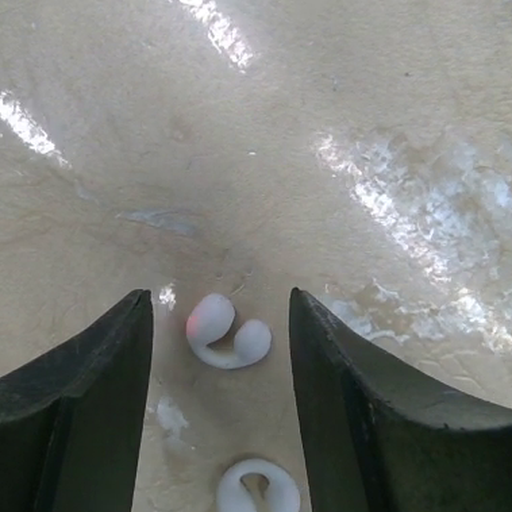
the white earbud located at (235,505) distance from fingertips (inches) = 3.4
